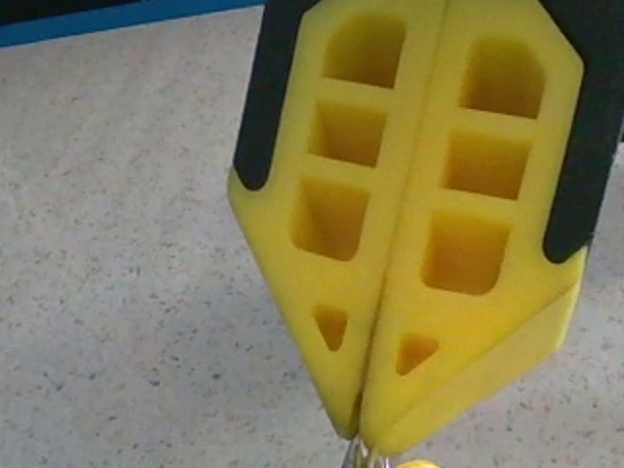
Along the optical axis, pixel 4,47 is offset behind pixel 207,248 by 28 centimetres.
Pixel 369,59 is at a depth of 11 centimetres.
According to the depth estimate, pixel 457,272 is 10 centimetres from the camera.
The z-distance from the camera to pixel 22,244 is 48 centimetres.
